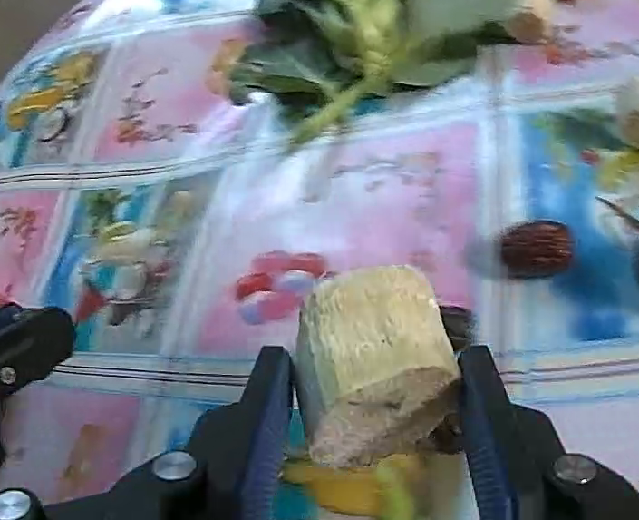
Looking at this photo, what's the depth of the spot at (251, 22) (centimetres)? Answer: 37.0
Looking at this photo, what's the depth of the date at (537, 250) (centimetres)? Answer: 17.8
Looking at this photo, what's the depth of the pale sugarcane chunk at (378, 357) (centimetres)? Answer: 10.3
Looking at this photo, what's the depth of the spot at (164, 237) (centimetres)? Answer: 28.9
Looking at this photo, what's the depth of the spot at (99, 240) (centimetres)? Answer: 31.9
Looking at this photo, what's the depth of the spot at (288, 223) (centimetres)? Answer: 25.5
